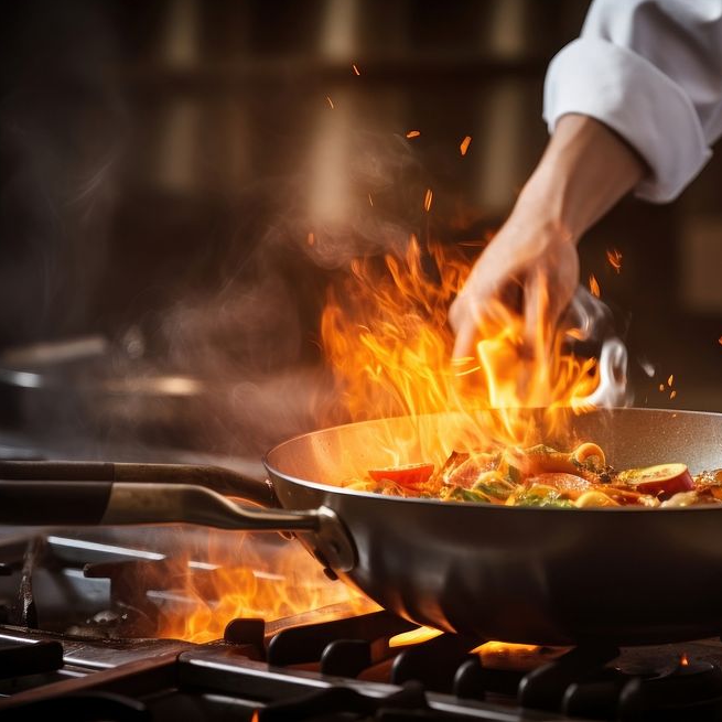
Comparing how far the tomato slice seen at (x=658, y=480) and the stainless steel pan seen at (x=528, y=541) are from the camera, the farther is the tomato slice.
